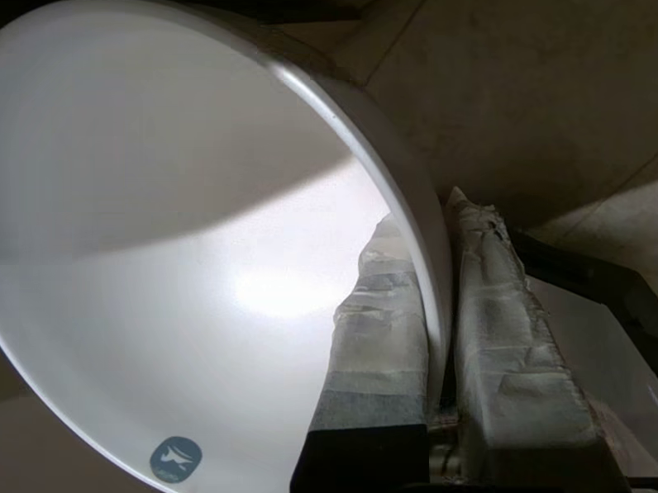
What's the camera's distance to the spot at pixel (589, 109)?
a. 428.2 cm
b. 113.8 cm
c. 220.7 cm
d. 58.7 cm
d
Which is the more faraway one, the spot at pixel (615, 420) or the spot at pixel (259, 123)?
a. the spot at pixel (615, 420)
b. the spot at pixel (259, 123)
a
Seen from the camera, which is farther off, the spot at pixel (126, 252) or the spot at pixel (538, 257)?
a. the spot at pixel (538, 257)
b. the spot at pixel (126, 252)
a
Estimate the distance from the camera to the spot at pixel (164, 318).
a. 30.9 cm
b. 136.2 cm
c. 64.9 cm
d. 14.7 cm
d
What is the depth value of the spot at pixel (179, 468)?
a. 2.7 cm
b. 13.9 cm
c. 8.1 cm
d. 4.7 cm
b
